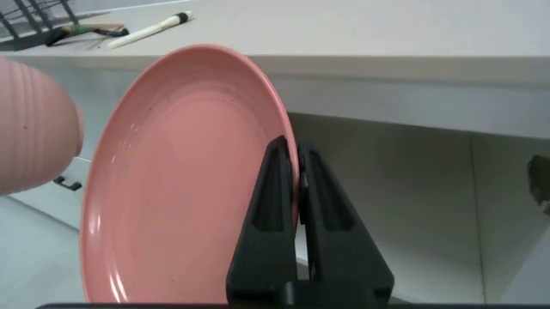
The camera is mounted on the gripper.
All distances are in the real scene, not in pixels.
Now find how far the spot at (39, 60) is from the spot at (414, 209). From the spot at (414, 209) to the spot at (39, 60) it is 64.7 centimeters.
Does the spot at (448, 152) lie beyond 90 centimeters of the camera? no
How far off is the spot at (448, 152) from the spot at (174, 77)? The actual distance between the spot at (174, 77) and the spot at (448, 152) is close to 61.1 centimeters.
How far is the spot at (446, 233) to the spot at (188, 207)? distance from the spot at (446, 233) to the spot at (188, 207) is roughly 45.9 centimeters
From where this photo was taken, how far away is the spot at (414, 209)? Measured from the camera, the spot at (414, 209) is 50.8 centimeters away.
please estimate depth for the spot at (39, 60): Along the camera's viewing axis, the spot at (39, 60) is 39.9 centimeters out.
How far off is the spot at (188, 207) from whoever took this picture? Measured from the camera, the spot at (188, 207) is 15.8 centimeters away.
